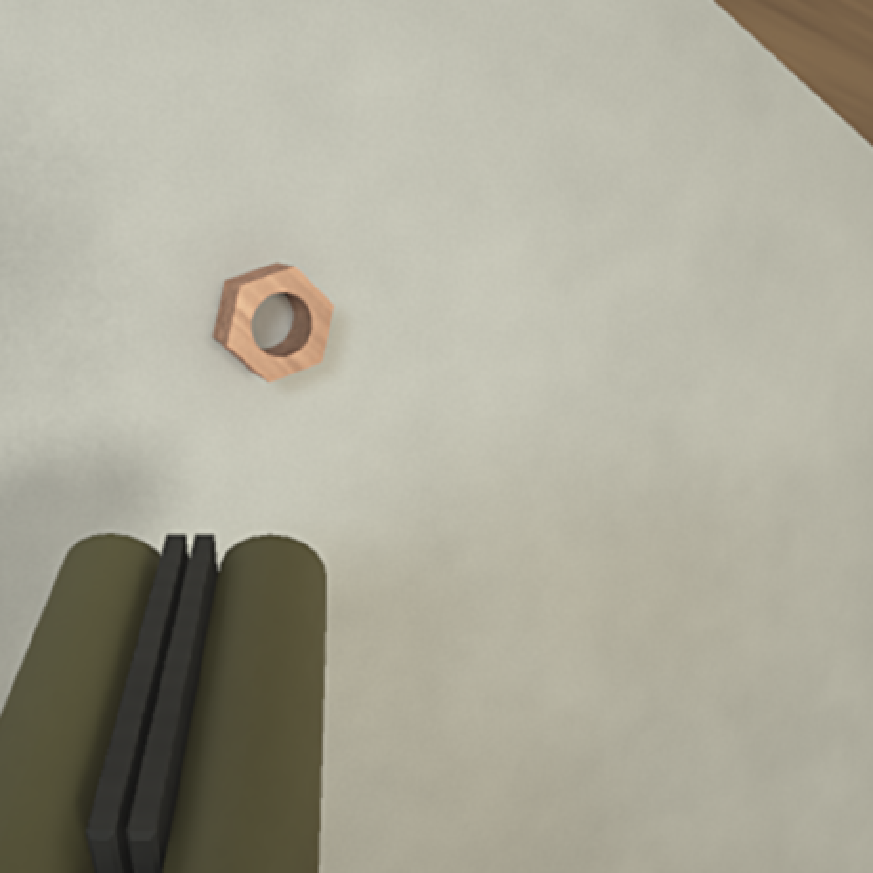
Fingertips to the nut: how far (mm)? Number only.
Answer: 72
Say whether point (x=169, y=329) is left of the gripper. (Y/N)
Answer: Y
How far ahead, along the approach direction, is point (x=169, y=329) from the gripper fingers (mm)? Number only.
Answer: 67
